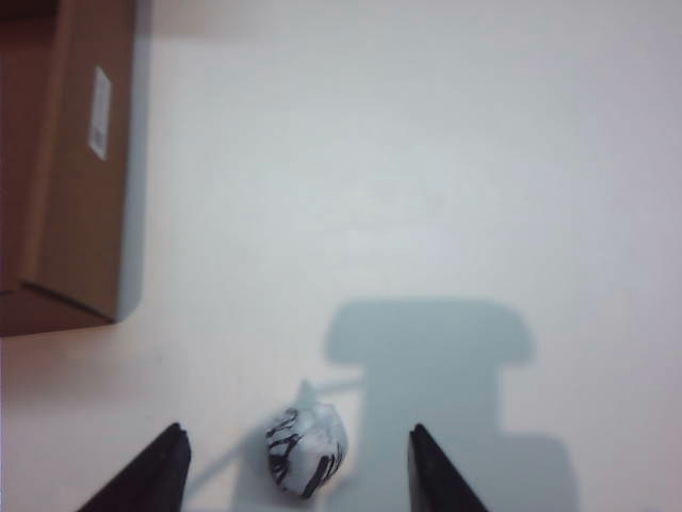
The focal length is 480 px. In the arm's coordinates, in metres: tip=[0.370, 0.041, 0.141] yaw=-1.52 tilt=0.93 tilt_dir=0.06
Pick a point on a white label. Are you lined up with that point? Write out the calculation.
White label: at (98, 133)
Where the gripper would land if lowered vertically: (327, 444)
Error right in the picture ≈ -0.103 m
Error up in the picture ≈ 0.123 m
Picture right, in the arm's axes = (cos(yaw), sin(yaw)) = (cos(-1.52), sin(-1.52)) = (0.051, -0.999)
Picture up, in the arm's axes = (-sin(yaw), cos(yaw)) = (0.999, 0.051)
Move = error right * picture right + error up * picture up = -0.103 * (0.051, -0.999) + 0.123 * (0.999, 0.051) = (0.118, 0.109) m
Target = tip + move = (0.370, 0.041) + (0.118, 0.109) = (0.488, 0.150) m
Length of the move = sqrt(0.118^2 + 0.109^2) = 0.161 m
Lined up (within 0.02 m)? 0.161 >= 0.02, so no
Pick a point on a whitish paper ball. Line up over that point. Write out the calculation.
Whitish paper ball: at (306, 437)
Where the gripper would land if lowered vertically: (327, 444)
Error right in the picture ≈ -0.008 m
Error up in the picture ≈ 0.001 m
Picture right, in the arm's axes = (cos(yaw), sin(yaw)) = (cos(-1.52), sin(-1.52)) = (0.051, -0.999)
Picture up, in the arm's axes = (-sin(yaw), cos(yaw)) = (0.999, 0.051)
Move = error right * picture right + error up * picture up = -0.008 * (0.051, -0.999) + 0.001 * (0.999, 0.051) = (0.001, 0.008) m
Target = tip + move = (0.370, 0.041) + (0.001, 0.008) = (0.371, 0.049) m
Length of the move = sqrt(0.001^2 + 0.008^2) = 0.008 m
Lined up before moving (within 0.02 m)? 0.008 < 0.02, so yes
